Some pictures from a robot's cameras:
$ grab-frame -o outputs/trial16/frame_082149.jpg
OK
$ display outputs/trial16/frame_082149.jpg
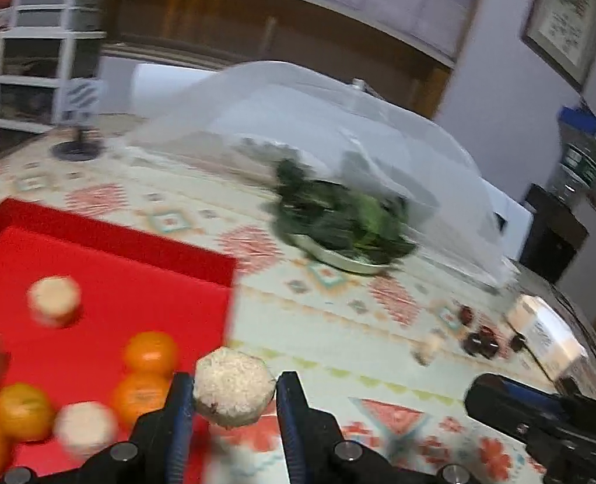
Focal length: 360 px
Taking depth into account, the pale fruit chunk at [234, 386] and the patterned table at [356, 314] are 10in apart.
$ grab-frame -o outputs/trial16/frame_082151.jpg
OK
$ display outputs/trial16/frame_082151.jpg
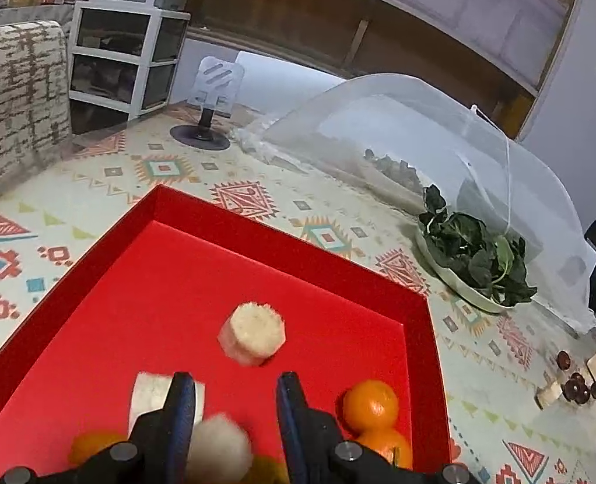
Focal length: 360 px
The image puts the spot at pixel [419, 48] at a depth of 52in.
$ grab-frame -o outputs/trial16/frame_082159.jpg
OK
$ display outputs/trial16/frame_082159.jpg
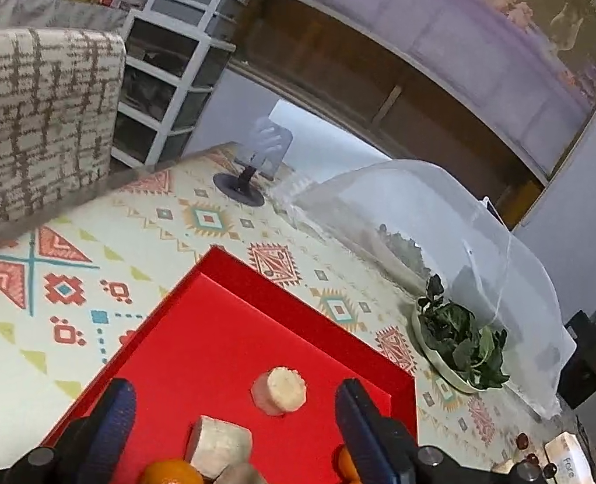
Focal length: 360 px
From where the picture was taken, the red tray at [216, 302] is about 12in away.
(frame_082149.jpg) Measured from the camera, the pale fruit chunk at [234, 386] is 4in away.
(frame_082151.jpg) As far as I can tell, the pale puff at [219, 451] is 5in from the camera.
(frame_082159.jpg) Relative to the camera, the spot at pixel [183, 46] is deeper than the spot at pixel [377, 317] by 29in.
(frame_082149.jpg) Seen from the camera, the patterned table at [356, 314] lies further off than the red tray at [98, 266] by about 4in.
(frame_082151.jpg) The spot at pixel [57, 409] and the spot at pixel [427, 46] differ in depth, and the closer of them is the spot at pixel [57, 409].
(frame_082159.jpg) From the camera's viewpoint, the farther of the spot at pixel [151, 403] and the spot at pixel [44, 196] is the spot at pixel [44, 196].
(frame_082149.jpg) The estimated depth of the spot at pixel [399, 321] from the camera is 15in.
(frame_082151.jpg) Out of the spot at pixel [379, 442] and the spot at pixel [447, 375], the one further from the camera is the spot at pixel [447, 375].
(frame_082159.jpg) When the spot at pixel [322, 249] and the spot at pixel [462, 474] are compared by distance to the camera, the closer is the spot at pixel [462, 474].
